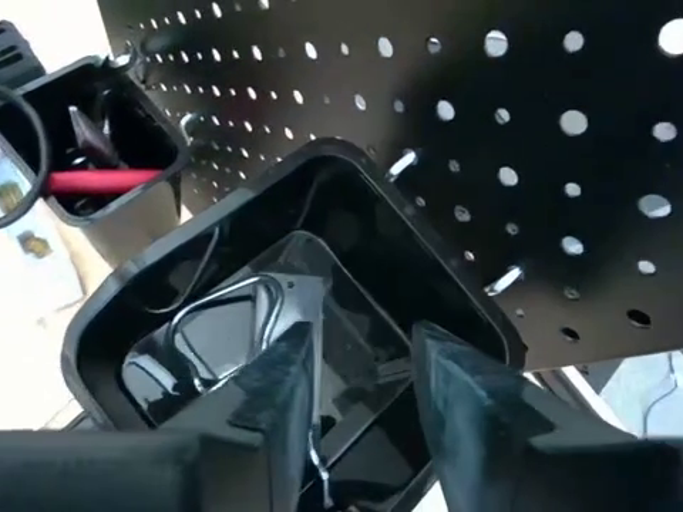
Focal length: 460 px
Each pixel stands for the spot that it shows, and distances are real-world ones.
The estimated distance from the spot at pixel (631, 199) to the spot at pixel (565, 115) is 24 millimetres.
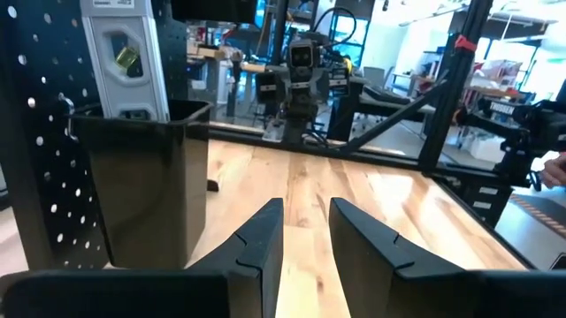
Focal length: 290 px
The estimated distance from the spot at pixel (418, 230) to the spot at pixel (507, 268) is 133 millimetres.
